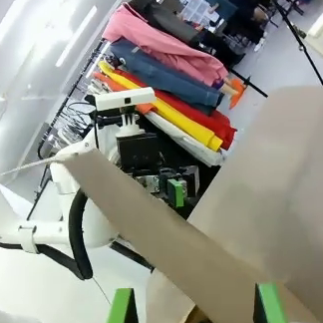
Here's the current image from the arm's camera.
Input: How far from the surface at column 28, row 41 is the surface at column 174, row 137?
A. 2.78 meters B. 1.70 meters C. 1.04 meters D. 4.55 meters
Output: A.
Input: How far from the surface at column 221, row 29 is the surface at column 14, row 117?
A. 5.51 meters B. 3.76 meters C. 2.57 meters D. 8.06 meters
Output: B.
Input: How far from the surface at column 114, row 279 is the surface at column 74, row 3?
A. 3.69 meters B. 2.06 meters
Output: A.
